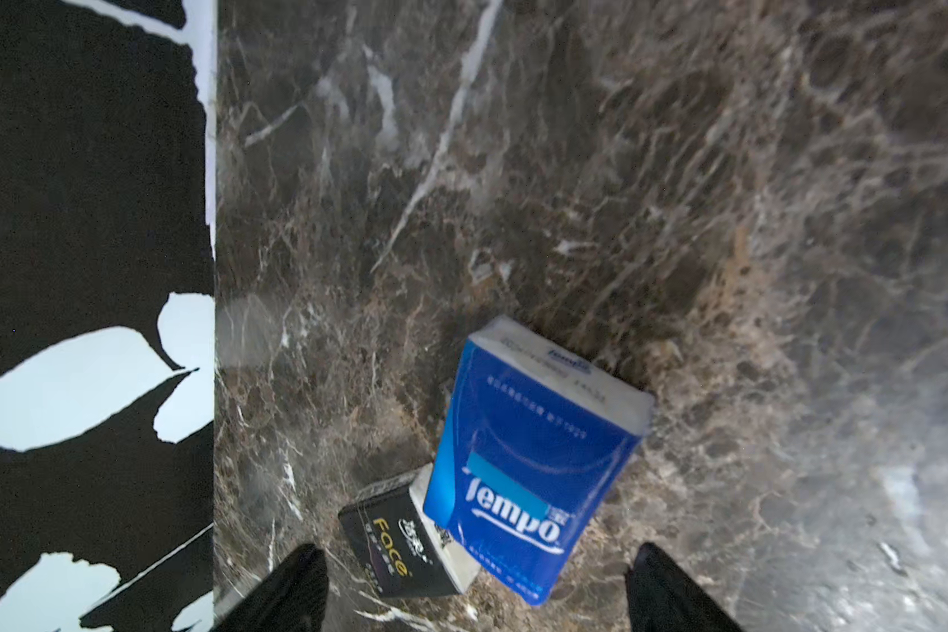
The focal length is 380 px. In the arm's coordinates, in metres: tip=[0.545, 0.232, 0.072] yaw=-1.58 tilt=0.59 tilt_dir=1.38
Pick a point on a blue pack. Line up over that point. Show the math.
Blue pack: pixel (534, 462)
Spot straight below the gripper: (517, 497)
Error right in the picture ≈ 0.005 m
Error up in the picture ≈ 0.013 m
Picture right, in the arm's axes = (cos(yaw), sin(yaw)) = (cos(-1.58), sin(-1.58)) = (-0.009, -1.000)
Picture up, in the arm's axes = (-sin(yaw), cos(yaw)) = (1.000, -0.009)
Move = error right * picture right + error up * picture up = 0.005 * (-0.009, -1.000) + 0.013 * (1.000, -0.009) = (0.013, -0.005) m
Goal = tip + move = (0.545, 0.232) + (0.013, -0.005) = (0.558, 0.227) m
Length of the move = sqrt(0.013^2 + (-0.005)^2) = 0.014 m
Lined up to begin with (within 0.02 m)? 0.014 < 0.02, so yes
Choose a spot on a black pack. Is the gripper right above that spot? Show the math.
Black pack: pixel (400, 538)
Spot straight below the gripper: (517, 497)
Error right in the picture ≈ -0.058 m
Error up in the picture ≈ -0.055 m
Picture right, in the arm's axes = (cos(yaw), sin(yaw)) = (cos(-1.58), sin(-1.58)) = (-0.009, -1.000)
Picture up, in the arm's axes = (-sin(yaw), cos(yaw)) = (1.000, -0.009)
Move = error right * picture right + error up * picture up = -0.058 * (-0.009, -1.000) + (-0.055) * (1.000, -0.009) = (-0.054, 0.058) m
Goal = tip + move = (0.545, 0.232) + (-0.054, 0.058) = (0.491, 0.290) m
Length of the move = sqrt((-0.054)^2 + 0.058^2) = 0.079 m
Lined up (within 0.02 m)? 0.079 >= 0.02, so no
